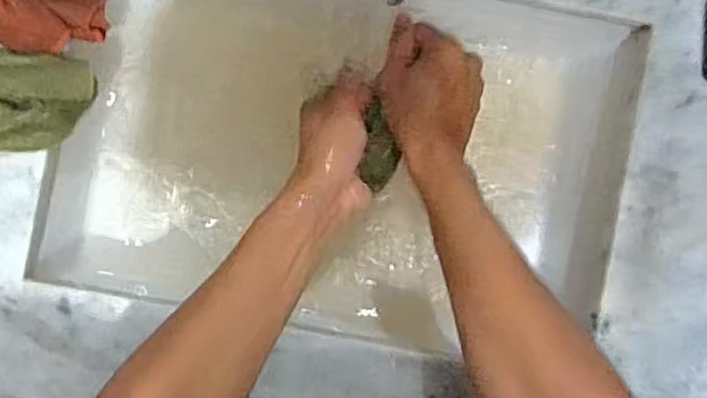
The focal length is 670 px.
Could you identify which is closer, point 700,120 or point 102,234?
point 700,120

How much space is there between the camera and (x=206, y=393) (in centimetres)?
41.4

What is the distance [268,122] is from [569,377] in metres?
0.354

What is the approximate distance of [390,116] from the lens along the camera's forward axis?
521 mm

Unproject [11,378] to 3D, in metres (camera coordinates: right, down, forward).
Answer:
(-0.269, 0.140, 0.504)

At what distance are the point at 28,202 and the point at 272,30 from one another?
271mm

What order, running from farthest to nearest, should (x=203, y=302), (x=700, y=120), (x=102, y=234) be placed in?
1. (x=102, y=234)
2. (x=700, y=120)
3. (x=203, y=302)

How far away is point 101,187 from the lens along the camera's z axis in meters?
0.625

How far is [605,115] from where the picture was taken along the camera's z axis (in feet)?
2.079

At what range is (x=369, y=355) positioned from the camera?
55.0 cm

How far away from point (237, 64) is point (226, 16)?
4.6 centimetres

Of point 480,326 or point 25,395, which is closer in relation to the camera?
point 480,326

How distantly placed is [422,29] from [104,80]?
0.304 meters

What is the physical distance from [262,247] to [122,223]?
0.781 feet

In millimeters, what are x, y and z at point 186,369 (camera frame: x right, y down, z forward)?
(-104, 104, 409)

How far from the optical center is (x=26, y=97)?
0.465 metres

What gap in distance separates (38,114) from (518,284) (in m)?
0.363

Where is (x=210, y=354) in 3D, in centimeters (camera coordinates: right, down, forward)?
(-9.2, 9.7, 41.9)

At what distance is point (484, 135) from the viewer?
2.230ft

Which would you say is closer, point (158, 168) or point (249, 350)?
point (249, 350)

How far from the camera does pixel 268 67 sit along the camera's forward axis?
2.070 feet

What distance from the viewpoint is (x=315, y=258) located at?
18.97 inches

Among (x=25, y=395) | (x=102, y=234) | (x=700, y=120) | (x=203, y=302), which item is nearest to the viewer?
(x=203, y=302)
